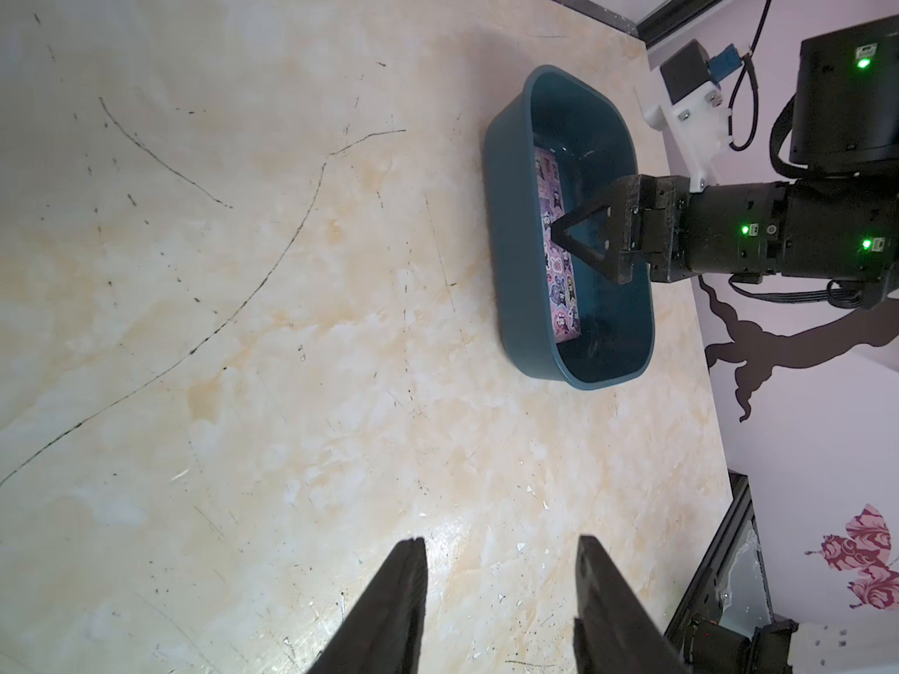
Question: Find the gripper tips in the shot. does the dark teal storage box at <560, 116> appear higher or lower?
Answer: Higher.

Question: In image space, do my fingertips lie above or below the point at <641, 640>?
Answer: Above.

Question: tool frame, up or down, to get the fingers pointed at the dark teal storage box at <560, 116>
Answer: Up.

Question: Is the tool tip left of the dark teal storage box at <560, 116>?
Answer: Yep.

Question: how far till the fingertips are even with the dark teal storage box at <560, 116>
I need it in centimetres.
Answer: 35.5 cm.

